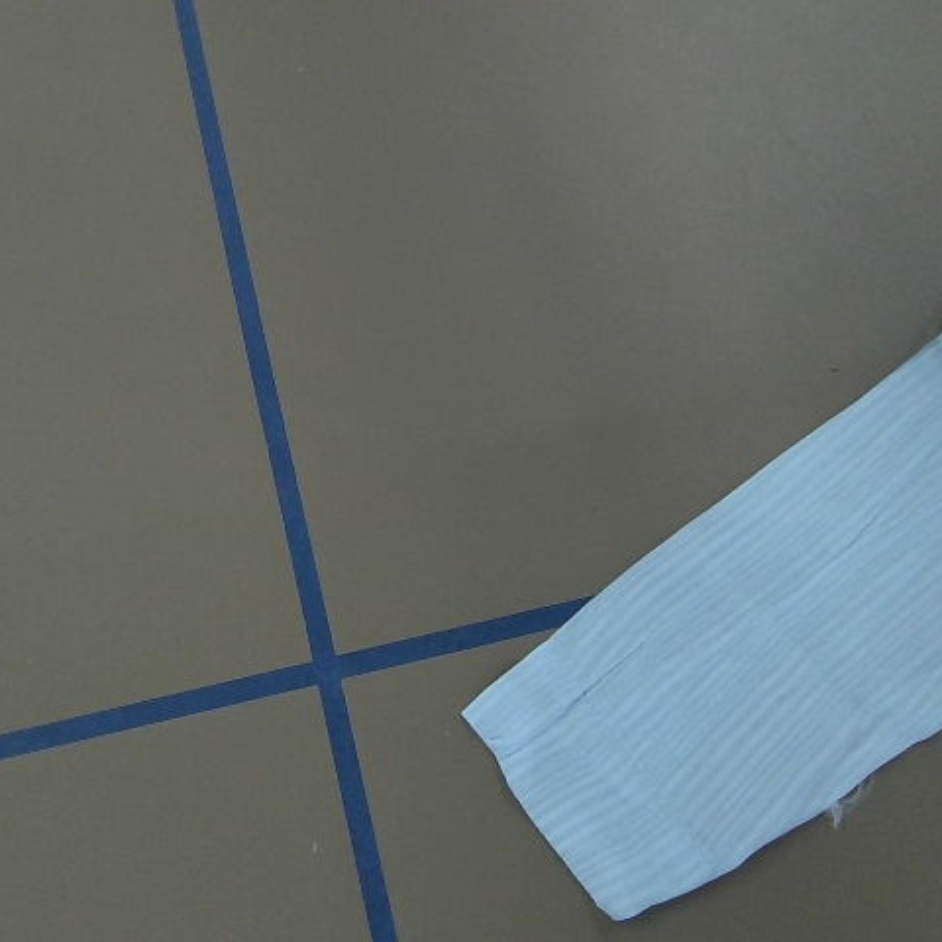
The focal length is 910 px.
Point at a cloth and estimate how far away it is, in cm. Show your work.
Position in the image: (795, 638)
Edges: (720, 502), (920, 739)
Size in pixels = √((920 − 720)² + (739 − 502)²) = 310 px
Physical size ≈ 12.4 cm
Distance from the camera = focal length × physical size / size in pixels = 910 × 12.4 / 310 = 36.4 cm
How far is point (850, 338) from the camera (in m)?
0.422
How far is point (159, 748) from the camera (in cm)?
37.7
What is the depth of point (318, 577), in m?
0.395
